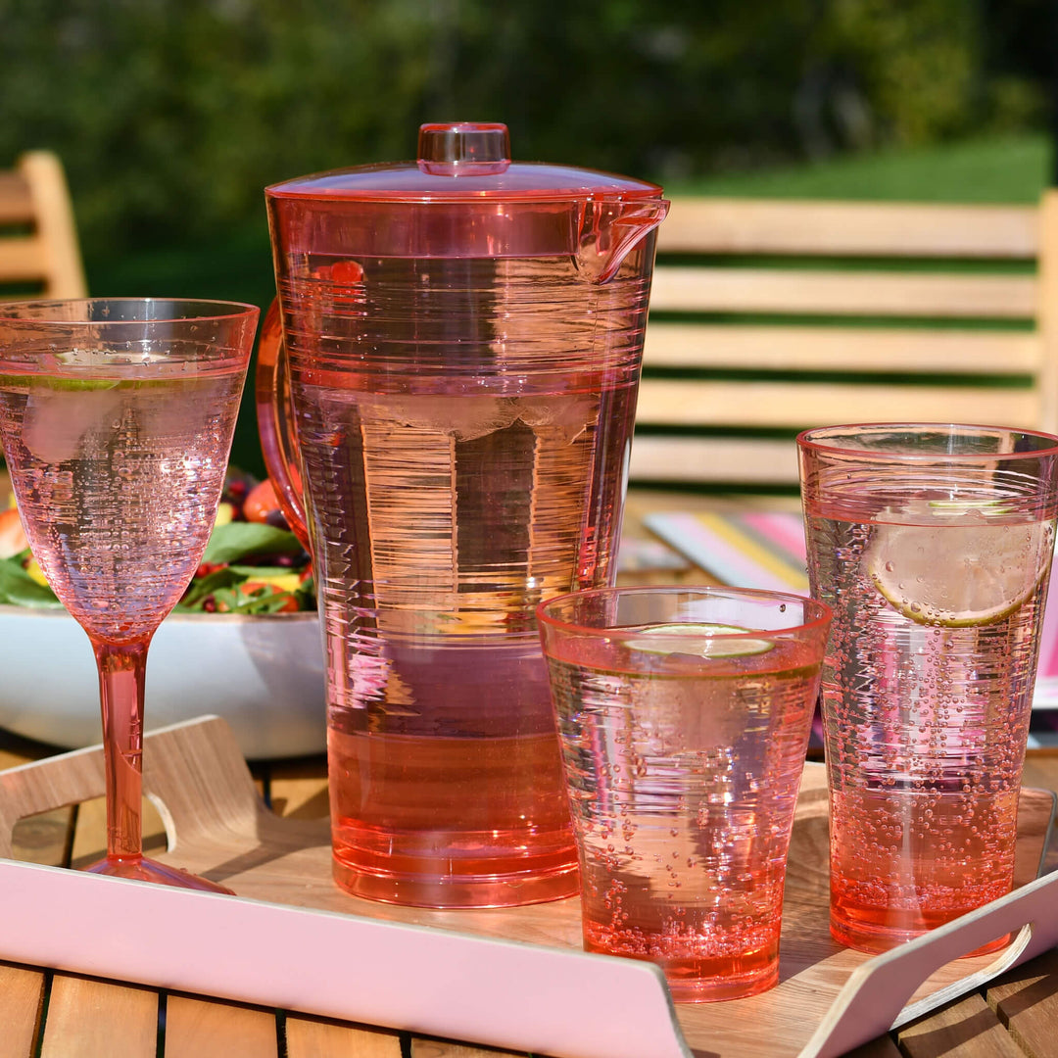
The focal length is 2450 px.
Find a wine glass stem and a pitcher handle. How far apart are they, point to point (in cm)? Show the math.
Wine glass stem: pixel (121, 743), depth: about 83.2 cm
Pitcher handle: pixel (279, 421), depth: about 86.6 cm
Offset in the image plane: about 12.1 cm
Depth offset = 86.6 - 83.2 = 3.4 cm
Distance = sqrt(offset in the image plane^2 + depth offset^2) = sqrt(12.1^2 + 3.4^2) = 12.6 cm
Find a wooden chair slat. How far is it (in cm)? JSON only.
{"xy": [827, 405], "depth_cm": 179.6}
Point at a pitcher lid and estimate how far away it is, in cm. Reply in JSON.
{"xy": [462, 172], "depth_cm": 81.5}
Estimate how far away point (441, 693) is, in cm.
81.4
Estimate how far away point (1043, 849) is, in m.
0.86
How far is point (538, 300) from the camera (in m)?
0.80
